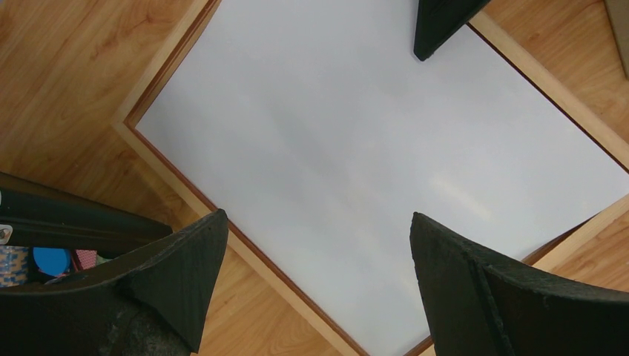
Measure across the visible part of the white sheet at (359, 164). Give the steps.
True size ≈ 31.0 cm
Endpoints: (271, 258), (480, 39)
Apparent size = √((480 - 271)² + (258 - 39)²) = 303 px
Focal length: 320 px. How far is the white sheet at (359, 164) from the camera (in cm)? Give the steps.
Depth = focal length · true size / apparent size = 320 · 31.0 / 303 = 32.7 cm
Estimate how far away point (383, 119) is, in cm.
32.4
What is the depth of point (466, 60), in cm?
30.2
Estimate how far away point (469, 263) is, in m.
0.090
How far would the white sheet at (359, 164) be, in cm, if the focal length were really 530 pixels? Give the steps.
Depth = focal length · true size / apparent size = 530 · 31.0 / 303 = 54.2 cm
